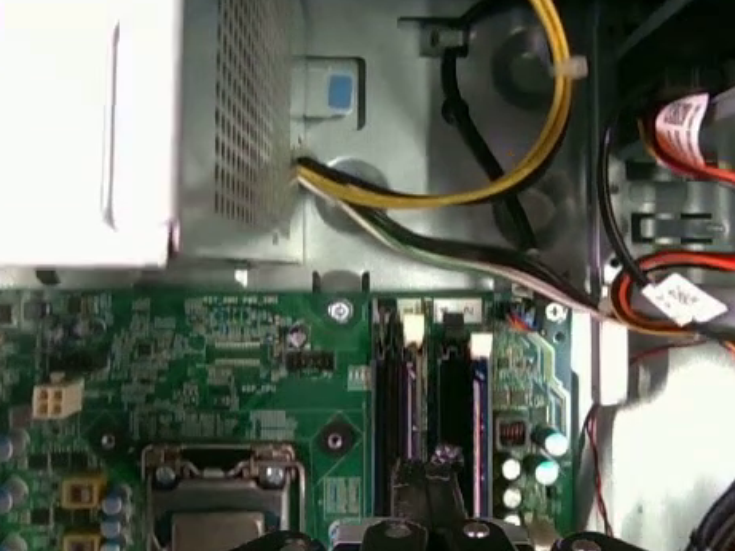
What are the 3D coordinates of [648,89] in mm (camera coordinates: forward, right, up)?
(157, 72, 48)

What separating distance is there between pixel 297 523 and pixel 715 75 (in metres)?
0.182

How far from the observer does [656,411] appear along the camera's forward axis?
0.231 meters

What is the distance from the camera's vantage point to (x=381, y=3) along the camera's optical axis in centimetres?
22.4

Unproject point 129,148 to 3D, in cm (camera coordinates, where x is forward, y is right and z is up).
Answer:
(7.2, -2.7, 1.5)

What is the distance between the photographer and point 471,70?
8.84 inches

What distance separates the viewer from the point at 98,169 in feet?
0.237

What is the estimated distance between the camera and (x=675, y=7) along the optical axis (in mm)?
174

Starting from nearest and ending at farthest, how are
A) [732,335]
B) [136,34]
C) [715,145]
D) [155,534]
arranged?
[136,34] → [732,335] → [715,145] → [155,534]

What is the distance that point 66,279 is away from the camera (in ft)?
0.711

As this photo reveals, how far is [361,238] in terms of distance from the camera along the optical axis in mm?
224

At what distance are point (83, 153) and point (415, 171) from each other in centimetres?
16.2

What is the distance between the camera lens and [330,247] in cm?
22.5

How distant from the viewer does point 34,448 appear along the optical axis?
0.215 meters

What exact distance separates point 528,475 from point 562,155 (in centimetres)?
11.2

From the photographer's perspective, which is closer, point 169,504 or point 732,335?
point 732,335

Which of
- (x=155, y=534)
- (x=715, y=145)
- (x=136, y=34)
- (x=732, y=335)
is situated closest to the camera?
(x=136, y=34)

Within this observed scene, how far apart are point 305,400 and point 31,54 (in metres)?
0.159

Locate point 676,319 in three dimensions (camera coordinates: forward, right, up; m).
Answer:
(0.154, 0.076, -0.011)

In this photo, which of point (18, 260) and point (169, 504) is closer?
point (18, 260)

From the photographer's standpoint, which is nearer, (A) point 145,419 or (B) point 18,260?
(B) point 18,260

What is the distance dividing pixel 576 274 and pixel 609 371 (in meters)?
0.036

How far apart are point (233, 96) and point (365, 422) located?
5.45 inches
